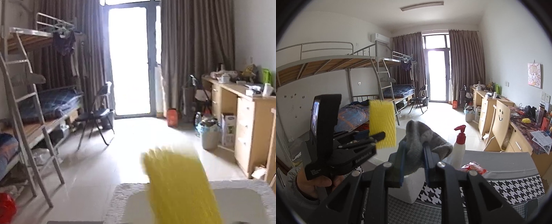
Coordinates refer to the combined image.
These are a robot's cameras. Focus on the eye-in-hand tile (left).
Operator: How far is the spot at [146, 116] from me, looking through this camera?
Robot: 3.94m.
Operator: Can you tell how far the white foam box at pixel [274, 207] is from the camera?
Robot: 0.17m.
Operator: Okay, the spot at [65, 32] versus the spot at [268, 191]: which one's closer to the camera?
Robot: The spot at [268, 191].
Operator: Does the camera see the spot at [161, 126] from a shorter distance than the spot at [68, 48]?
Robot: Nope.
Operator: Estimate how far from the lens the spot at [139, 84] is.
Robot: 3.85m.
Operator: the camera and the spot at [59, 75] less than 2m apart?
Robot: Nope.
